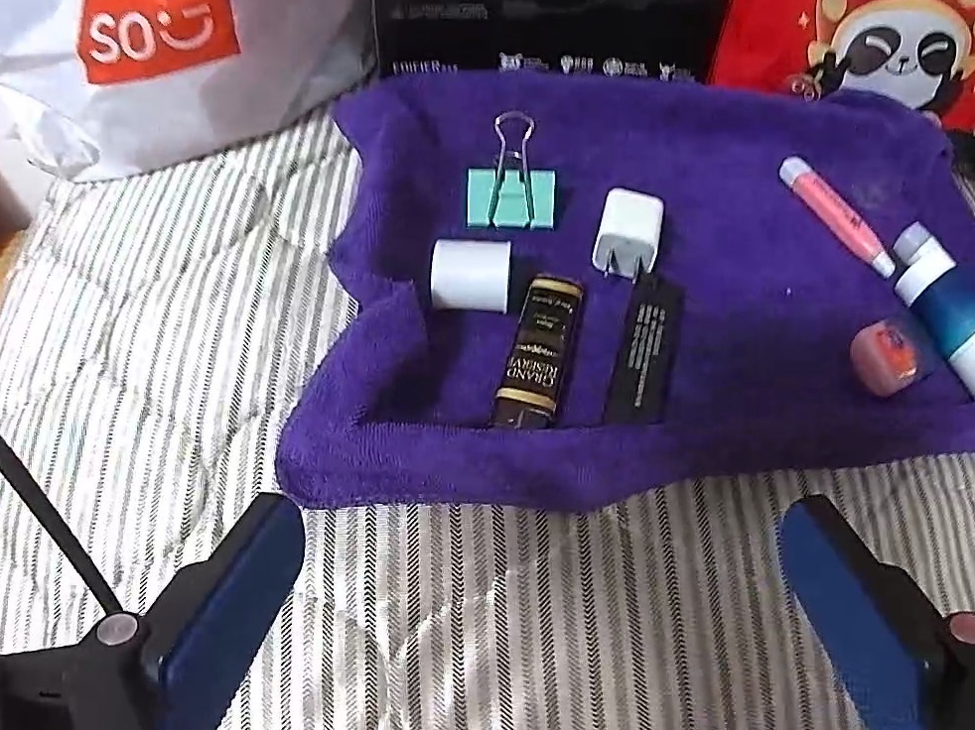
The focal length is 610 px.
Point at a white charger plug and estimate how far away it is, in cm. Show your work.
Position in the image: (628, 232)
Edge pixels: (619, 276), (639, 193)
Size in the image = √((639 - 619)² + (276 - 193)²) = 85 px
Actual size ≈ 3.9 cm
Distance = focal length × actual size / size in the image = 610 × 3.9 / 85 = 28.0 cm
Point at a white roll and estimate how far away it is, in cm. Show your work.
Position in the image: (470, 277)
Edge pixels: (430, 273), (509, 278)
Size in the image = √((509 - 430)² + (278 - 273)²) = 79 px
Actual size ≈ 3.2 cm
Distance = focal length × actual size / size in the image = 610 × 3.2 / 79 = 24.7 cm
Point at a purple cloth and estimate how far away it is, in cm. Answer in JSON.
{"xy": [753, 435], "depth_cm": 20.7}
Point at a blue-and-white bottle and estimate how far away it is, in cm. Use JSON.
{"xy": [956, 316], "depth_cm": 24.4}
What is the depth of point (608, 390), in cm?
24.1
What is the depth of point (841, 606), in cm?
8.3
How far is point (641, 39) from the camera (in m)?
0.34
